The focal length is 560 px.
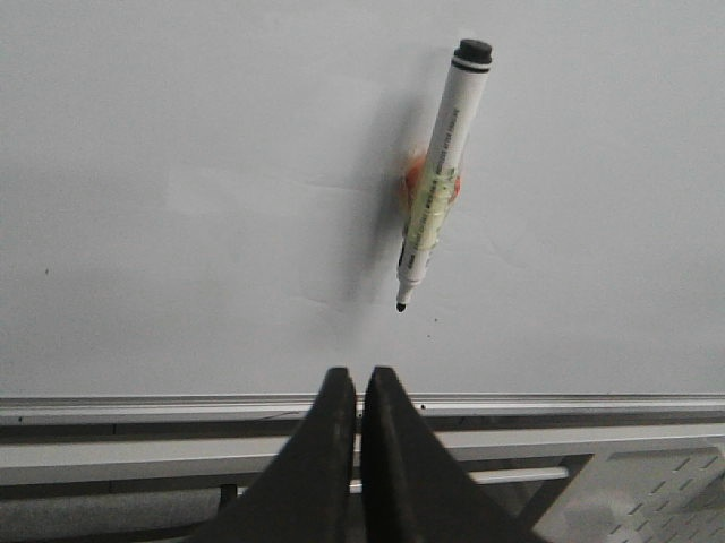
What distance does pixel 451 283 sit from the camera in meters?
0.311

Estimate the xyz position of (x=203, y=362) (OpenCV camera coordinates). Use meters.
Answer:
(-0.087, 0.062, 0.304)

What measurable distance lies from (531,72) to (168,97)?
151mm

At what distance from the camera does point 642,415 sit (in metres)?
0.485

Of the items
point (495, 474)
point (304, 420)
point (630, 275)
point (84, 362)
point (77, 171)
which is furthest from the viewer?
point (495, 474)

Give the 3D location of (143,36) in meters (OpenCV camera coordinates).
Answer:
(-0.077, -0.075, 0.198)

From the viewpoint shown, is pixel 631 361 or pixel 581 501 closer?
pixel 631 361

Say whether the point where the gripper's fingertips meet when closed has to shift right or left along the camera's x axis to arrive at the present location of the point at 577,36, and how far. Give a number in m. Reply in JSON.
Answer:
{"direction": "right", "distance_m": 0.091}

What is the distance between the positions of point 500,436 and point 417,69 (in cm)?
31.0

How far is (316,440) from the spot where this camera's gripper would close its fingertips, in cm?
3.4

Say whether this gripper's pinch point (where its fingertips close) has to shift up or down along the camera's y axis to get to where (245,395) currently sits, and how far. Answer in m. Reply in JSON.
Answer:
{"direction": "down", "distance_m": 0.053}

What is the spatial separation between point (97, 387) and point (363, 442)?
242 millimetres

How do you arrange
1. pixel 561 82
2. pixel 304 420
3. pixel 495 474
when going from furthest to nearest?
pixel 495 474
pixel 561 82
pixel 304 420

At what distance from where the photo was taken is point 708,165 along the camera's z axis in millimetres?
301

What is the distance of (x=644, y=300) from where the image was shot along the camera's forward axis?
362mm

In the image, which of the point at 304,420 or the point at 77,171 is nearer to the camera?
the point at 304,420

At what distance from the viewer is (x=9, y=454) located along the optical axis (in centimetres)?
31.7

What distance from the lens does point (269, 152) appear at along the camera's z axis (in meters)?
0.237

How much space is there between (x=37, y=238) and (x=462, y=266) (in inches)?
8.00

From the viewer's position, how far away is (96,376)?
29.2cm

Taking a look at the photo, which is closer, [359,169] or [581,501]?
[359,169]

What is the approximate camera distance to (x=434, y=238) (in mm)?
259

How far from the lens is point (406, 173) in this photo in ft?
0.853

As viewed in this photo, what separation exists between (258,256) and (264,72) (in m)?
0.089

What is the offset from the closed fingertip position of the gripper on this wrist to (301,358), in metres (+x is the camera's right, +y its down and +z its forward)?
(-0.035, 0.030, 0.204)

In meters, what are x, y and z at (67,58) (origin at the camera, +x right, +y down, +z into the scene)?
(-0.103, -0.067, 0.197)

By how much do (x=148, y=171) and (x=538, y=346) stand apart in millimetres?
262
